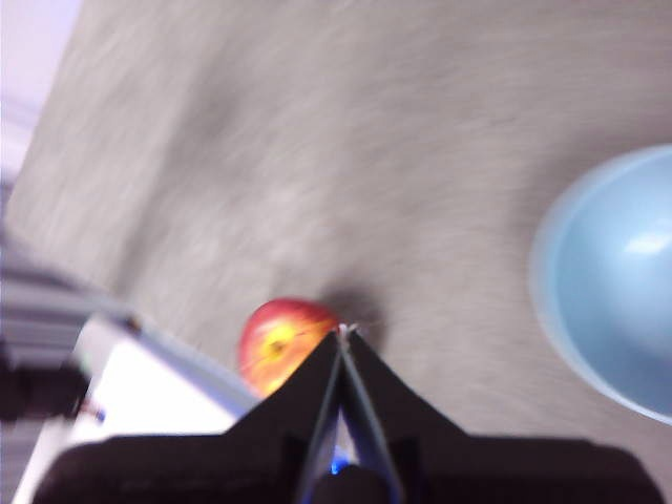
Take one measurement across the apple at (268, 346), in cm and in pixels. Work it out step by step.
Real span ≈ 6.8 cm
Edge pixels: (242, 376), (310, 301)
Span in pixels = √((310 - 242)² + (376 - 301)²) = 101 px
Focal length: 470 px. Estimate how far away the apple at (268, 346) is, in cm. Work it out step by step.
Distance = focal length · real span / span in pixels = 470 · 6.8 / 101 = 31.6 cm
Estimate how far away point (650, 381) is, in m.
0.227
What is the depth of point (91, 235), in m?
0.612
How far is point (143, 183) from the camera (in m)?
0.569
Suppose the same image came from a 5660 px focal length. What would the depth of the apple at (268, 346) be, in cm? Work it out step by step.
Distance = focal length · real span / span in pixels = 5660 · 6.8 / 101 = 381.1 cm
